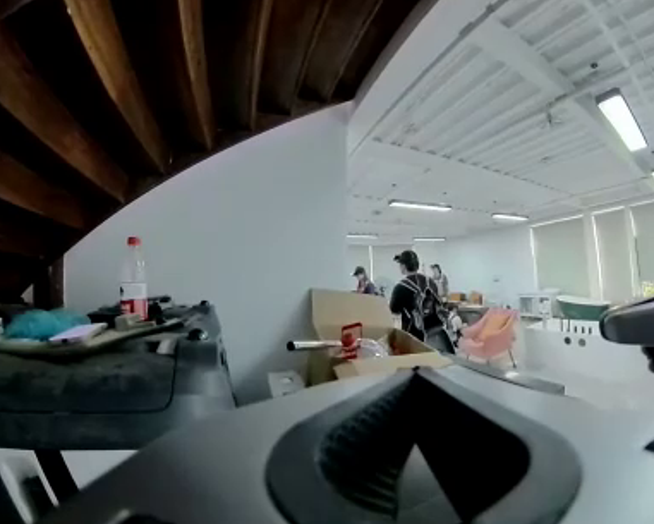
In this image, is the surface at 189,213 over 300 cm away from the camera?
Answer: no
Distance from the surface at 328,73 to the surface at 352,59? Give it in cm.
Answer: Best guess: 20.3 cm.
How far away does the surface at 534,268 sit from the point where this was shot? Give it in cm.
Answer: It's 481.7 cm away.
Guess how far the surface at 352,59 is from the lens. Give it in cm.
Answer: The depth is 137.1 cm.
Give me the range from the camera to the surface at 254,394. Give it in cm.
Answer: About 155.9 cm from the camera.
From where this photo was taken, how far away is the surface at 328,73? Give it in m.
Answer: 1.356 m.
